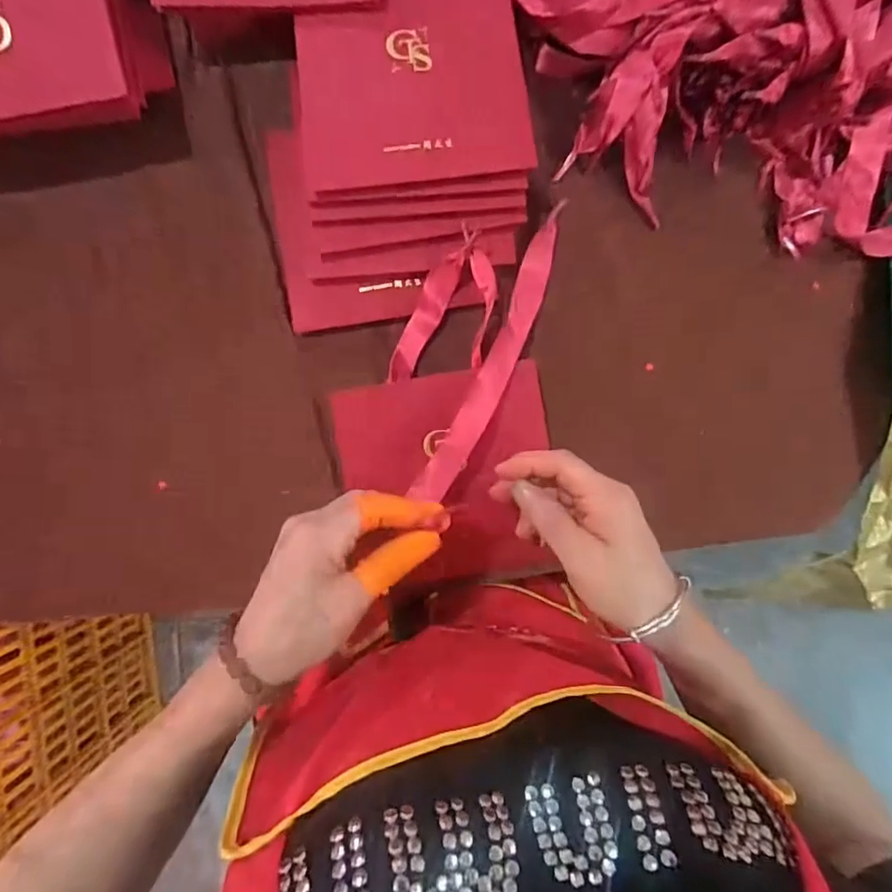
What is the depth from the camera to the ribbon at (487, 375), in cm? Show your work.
Edge pixels: (563, 202), (417, 500)
Physical size across the view ≈ 21.7 cm
Size in pixels = √((563 − 417)² + (500 − 202)²) = 332 px
Focal length ≈ 560 px
Depth = focal length × physical size ÷ size in pixels = 560 × 21.7 ÷ 332 = 36.6 cm
